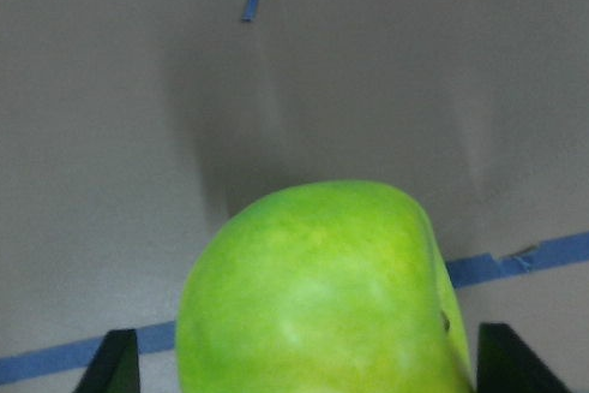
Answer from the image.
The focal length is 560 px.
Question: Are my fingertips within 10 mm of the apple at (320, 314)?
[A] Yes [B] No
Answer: B

